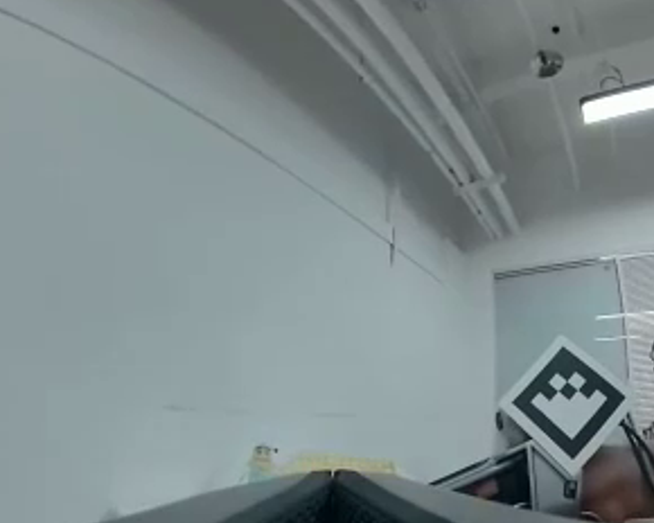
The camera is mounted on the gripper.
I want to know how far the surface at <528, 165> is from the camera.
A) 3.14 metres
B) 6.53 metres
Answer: A)
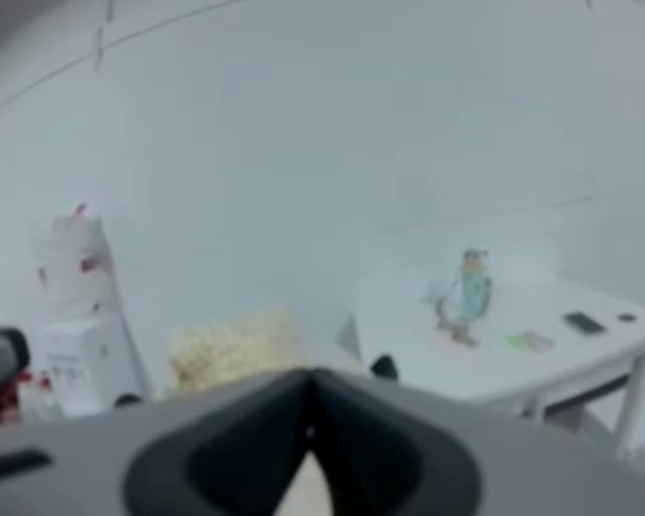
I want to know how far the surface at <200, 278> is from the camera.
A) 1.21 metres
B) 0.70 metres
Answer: A)
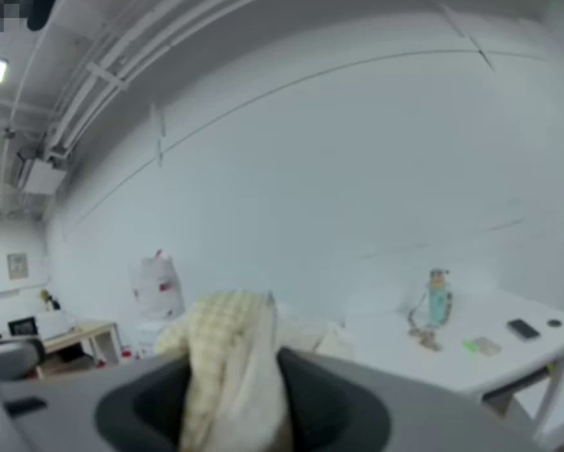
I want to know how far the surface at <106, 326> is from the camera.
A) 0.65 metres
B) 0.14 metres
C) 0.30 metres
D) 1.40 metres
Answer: D)
